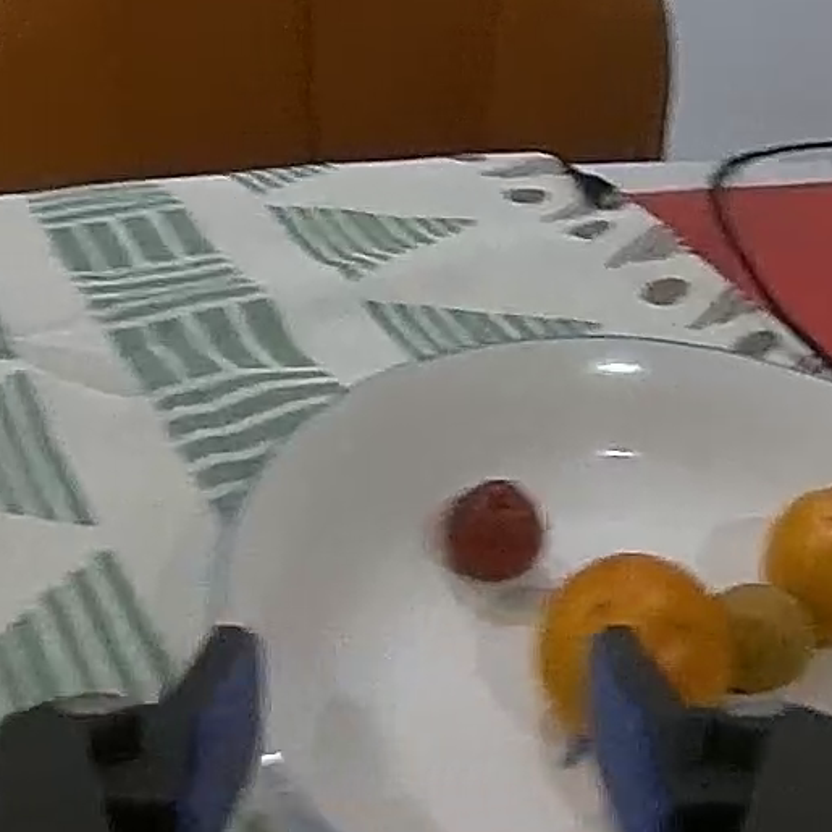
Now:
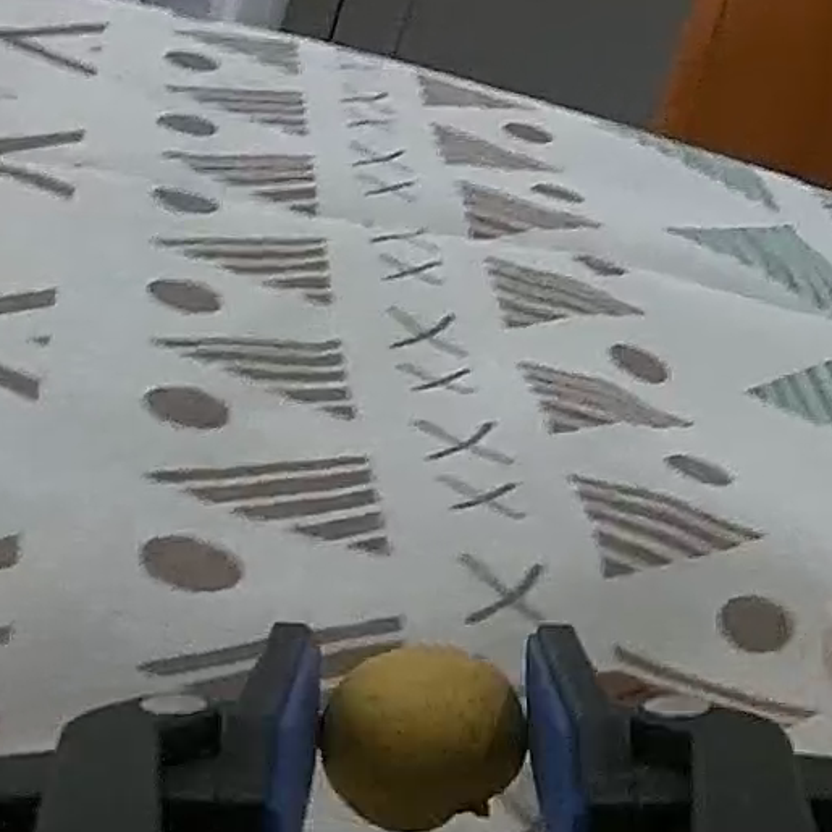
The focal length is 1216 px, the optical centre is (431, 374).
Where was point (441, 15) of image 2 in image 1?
out of view
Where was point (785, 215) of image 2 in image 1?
out of view
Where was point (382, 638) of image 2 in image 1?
out of view
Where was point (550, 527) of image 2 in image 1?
out of view
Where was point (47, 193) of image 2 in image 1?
out of view
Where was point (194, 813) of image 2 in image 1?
on the gripper
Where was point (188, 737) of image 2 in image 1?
on the gripper
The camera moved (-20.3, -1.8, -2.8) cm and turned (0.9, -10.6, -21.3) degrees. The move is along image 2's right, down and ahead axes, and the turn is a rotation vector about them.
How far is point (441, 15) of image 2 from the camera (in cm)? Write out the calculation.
Same point in image 1: out of view, so can't triangulate
Depth by eye ≈ 164.9 cm
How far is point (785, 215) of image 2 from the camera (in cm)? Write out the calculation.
Same point in image 1: out of view, so can't triangulate
Depth by eye ≈ 46.3 cm
